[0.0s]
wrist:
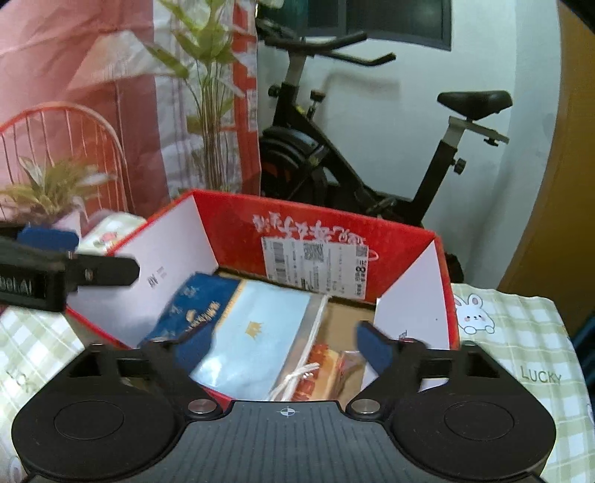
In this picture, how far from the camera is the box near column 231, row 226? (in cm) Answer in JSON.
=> {"value_cm": 34.9}
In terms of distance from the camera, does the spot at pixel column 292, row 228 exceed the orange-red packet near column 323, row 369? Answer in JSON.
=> {"value": true}
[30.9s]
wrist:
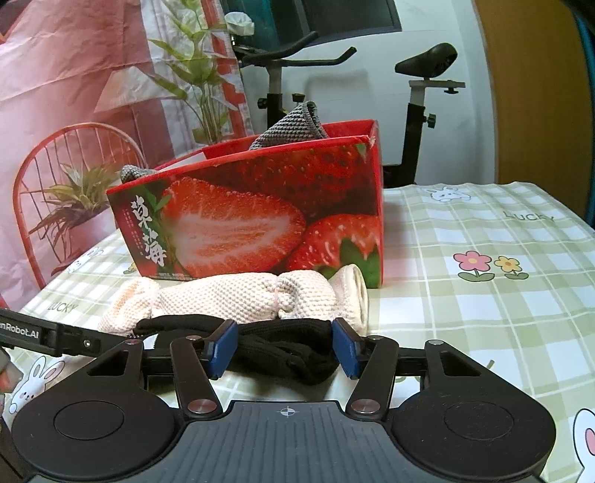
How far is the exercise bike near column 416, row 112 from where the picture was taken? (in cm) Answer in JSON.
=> {"value_cm": 78.3}
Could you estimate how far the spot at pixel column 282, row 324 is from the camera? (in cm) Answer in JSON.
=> {"value_cm": 15.9}
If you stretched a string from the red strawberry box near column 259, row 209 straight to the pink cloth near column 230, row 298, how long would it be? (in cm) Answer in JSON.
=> {"value_cm": 7.7}
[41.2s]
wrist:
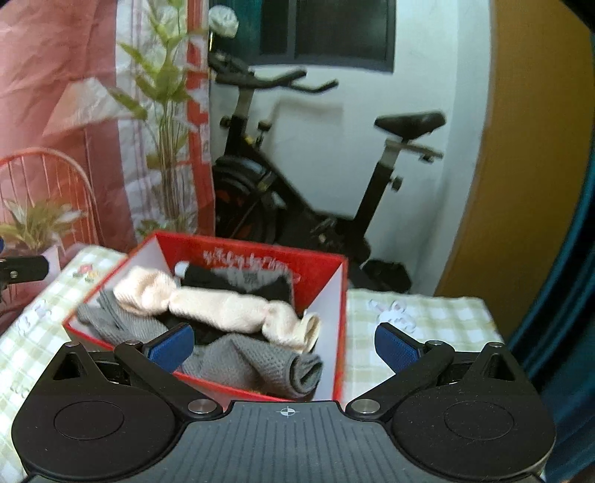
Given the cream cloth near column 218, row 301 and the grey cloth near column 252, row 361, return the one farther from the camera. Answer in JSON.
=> {"value": "cream cloth"}
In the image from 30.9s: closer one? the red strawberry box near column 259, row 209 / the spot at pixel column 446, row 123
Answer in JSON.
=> {"value": "red strawberry box near column 259, row 209"}
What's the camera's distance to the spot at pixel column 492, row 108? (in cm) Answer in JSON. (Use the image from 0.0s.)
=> {"value_cm": 49.6}
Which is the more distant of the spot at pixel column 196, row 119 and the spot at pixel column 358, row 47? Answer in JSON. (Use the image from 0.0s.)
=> {"value": "spot at pixel column 358, row 47"}
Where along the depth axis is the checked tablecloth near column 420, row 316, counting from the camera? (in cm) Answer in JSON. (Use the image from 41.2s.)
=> {"value_cm": 46.1}
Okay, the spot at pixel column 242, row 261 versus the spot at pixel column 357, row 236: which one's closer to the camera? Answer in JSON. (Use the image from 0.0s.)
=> {"value": "spot at pixel column 357, row 236"}
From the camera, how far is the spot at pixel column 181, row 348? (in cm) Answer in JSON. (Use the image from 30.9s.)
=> {"value_cm": 8.4}
